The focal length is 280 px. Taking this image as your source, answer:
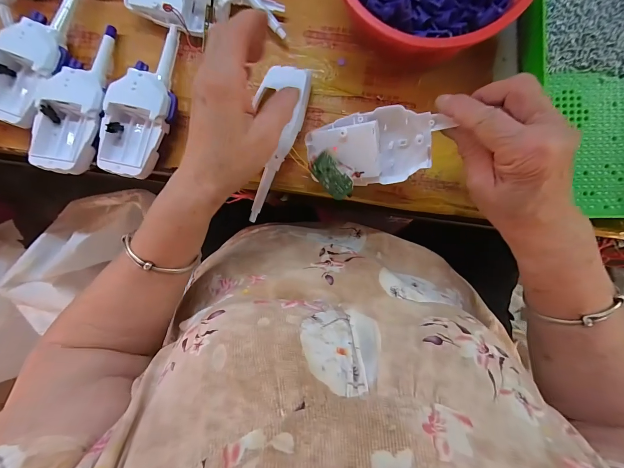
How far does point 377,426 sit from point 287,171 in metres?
0.24

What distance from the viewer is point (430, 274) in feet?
0.96

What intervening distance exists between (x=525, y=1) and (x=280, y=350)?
332mm

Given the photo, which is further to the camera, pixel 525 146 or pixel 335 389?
pixel 525 146

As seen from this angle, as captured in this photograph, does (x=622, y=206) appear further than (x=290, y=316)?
Yes

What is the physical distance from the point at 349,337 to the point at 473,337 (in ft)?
0.28

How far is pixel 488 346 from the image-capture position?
0.627 feet

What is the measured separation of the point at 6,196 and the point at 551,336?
1.52m

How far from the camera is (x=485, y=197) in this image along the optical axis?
221 millimetres

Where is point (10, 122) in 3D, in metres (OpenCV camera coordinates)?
(-0.319, -0.118, 0.299)

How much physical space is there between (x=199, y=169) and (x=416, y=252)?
0.758 ft

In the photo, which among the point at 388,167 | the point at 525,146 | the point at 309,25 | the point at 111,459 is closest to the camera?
the point at 111,459

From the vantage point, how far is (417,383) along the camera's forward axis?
0.17 meters

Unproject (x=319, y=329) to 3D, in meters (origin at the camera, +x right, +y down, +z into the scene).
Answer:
(0.005, 0.064, 0.188)

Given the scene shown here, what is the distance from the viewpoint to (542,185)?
0.19m

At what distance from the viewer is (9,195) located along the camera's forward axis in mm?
1013

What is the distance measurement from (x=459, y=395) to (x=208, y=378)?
14.2 cm

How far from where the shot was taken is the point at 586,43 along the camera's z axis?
28.0 centimetres

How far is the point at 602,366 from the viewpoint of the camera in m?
0.23

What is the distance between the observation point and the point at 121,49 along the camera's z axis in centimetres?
32.7

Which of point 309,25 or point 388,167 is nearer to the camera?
point 388,167

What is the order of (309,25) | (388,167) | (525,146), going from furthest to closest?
(309,25) → (388,167) → (525,146)

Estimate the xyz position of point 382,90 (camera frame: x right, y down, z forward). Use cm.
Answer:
(7.7, -15.8, 31.1)
